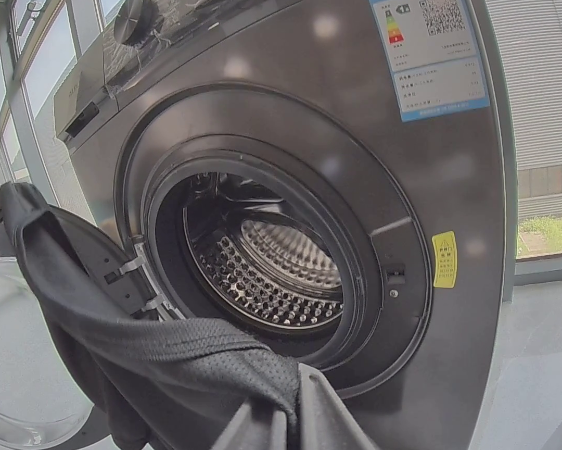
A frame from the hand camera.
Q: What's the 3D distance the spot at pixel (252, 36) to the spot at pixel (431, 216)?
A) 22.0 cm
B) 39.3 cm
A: A)
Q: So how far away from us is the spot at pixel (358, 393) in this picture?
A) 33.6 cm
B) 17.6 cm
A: A)
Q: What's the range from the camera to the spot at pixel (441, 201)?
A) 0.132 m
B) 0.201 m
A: B)
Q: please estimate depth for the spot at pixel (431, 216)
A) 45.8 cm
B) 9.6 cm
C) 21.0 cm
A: C)
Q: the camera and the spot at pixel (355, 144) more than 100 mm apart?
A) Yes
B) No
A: A)
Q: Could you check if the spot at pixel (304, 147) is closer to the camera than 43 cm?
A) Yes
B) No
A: A)
